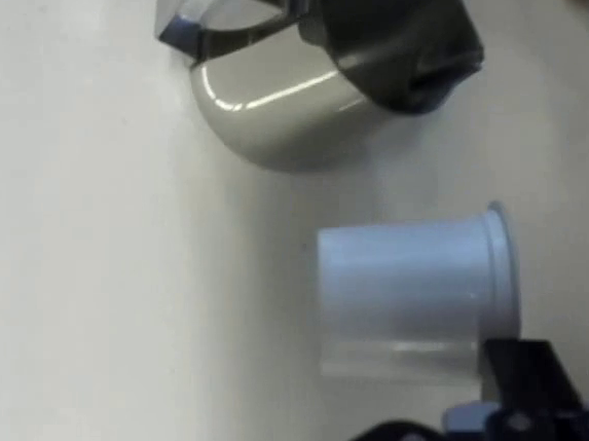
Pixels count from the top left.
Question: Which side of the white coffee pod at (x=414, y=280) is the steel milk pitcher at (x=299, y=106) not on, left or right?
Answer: right

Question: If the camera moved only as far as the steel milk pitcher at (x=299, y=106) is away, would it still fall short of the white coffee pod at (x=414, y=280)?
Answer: no

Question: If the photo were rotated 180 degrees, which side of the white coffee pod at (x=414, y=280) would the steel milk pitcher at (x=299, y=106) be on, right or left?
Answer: right

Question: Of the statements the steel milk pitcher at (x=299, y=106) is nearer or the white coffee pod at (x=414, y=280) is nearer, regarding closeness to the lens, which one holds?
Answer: the white coffee pod is nearer

